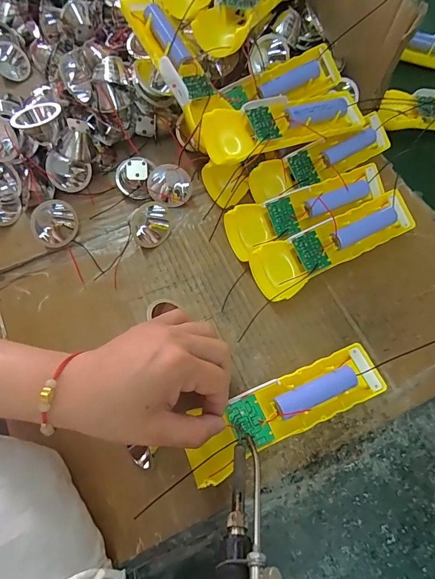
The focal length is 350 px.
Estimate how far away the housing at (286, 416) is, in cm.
26.3
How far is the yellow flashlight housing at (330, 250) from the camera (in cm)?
32.0
